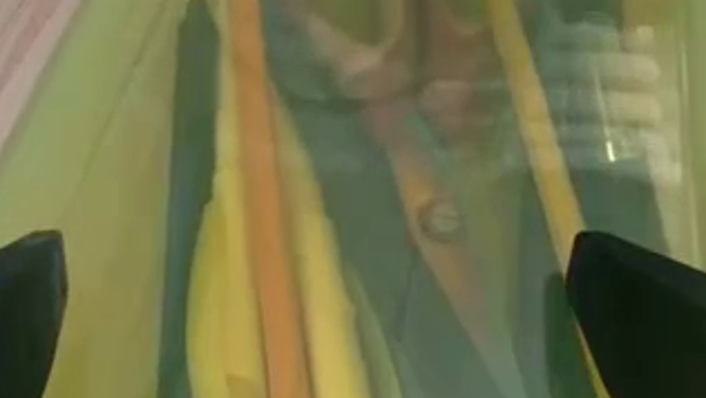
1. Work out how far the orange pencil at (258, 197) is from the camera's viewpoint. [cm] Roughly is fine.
16 cm
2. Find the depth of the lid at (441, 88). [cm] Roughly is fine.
19 cm
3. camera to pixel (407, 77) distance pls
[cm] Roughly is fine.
19 cm
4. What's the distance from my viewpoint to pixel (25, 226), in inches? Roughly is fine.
6 in
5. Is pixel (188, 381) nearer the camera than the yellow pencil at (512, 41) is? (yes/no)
yes
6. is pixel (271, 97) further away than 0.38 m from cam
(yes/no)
no
